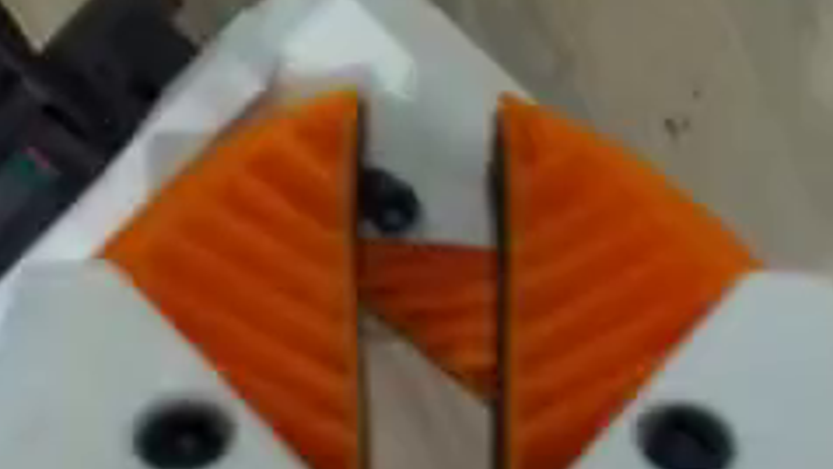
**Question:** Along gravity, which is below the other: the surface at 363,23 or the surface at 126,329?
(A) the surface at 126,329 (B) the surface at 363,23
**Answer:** (B)

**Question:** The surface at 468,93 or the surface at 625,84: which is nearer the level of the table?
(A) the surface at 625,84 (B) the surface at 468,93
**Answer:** (A)

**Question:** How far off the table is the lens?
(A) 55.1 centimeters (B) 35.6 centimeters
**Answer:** (B)

